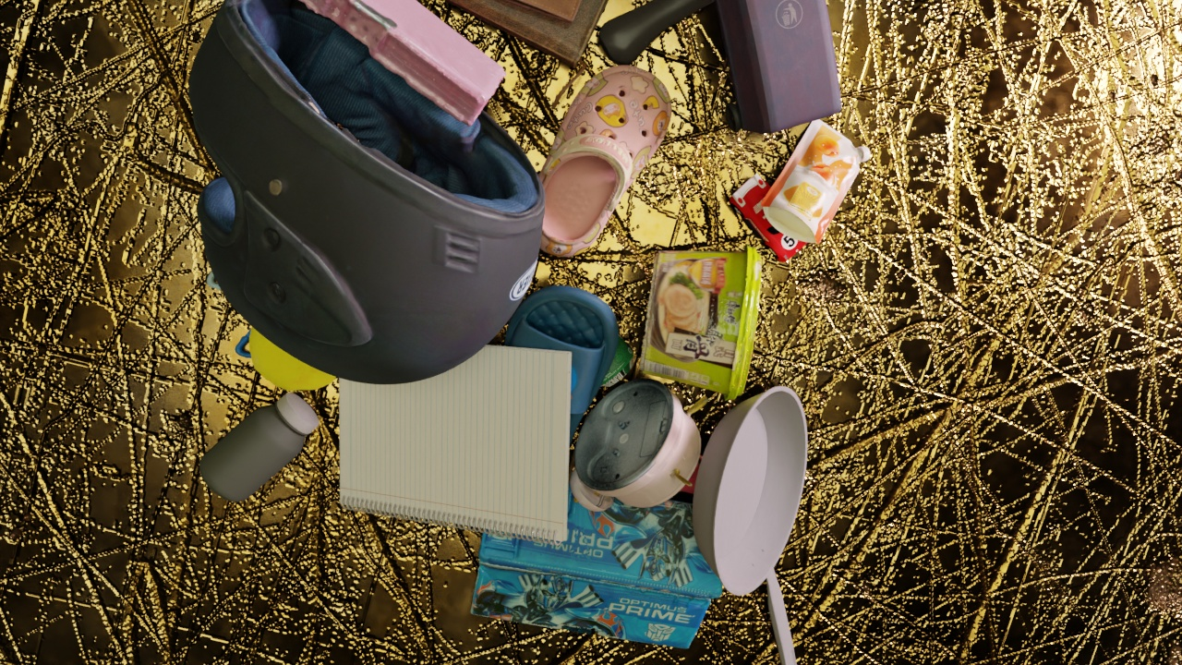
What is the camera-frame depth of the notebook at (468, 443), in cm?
80.1
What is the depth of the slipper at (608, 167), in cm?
79.6
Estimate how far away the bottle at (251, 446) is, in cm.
81.4
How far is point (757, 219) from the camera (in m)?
0.831
